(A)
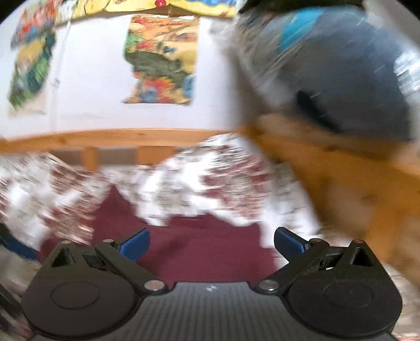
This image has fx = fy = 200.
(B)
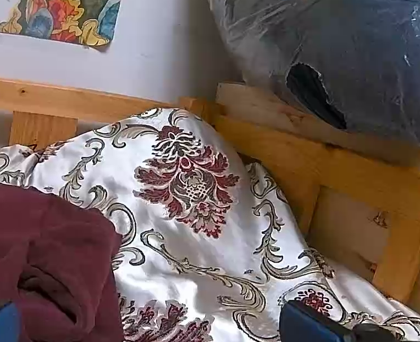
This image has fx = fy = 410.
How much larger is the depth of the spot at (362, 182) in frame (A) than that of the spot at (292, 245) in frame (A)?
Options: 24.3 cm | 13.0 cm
13.0 cm

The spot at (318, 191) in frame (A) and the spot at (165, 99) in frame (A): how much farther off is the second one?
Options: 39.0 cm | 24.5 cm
24.5 cm

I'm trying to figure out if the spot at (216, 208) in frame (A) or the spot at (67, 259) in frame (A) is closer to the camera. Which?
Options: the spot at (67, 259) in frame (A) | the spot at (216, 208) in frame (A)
the spot at (67, 259) in frame (A)

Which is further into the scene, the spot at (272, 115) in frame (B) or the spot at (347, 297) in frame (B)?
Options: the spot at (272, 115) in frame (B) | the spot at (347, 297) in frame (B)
the spot at (272, 115) in frame (B)

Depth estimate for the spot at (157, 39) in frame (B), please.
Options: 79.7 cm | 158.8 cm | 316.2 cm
79.7 cm

